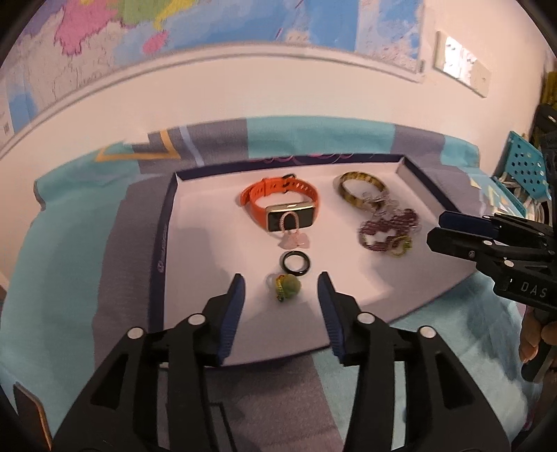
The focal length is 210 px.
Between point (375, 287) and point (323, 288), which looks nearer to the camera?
point (323, 288)

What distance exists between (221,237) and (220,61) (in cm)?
22.5

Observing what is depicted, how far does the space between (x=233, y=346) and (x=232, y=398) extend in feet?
0.119

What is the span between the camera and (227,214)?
0.652 ft

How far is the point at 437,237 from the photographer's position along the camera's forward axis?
0.123 metres

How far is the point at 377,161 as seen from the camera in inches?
9.98

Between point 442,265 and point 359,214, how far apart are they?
0.105m

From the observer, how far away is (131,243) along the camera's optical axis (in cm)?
16.8

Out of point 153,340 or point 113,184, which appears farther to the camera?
point 113,184

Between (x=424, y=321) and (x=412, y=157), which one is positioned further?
(x=412, y=157)

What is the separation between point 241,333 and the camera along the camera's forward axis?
0.126 meters

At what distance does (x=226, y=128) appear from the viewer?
0.866ft

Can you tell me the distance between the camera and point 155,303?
109mm

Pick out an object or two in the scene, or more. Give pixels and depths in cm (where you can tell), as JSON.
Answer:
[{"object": "teal perforated basket", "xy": [526, 167]}, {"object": "pink charm ring", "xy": [294, 236]}, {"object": "green stone ring", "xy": [288, 286]}, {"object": "orange smartwatch", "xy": [280, 205], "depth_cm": 17.6}, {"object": "black ring", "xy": [296, 263]}]

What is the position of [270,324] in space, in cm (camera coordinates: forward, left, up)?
(13.2, 0.6, -6.7)

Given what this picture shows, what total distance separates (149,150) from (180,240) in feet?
0.557

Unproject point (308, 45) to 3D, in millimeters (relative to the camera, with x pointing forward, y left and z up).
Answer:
(212, -39, 242)

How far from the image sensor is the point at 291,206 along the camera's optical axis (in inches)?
6.87
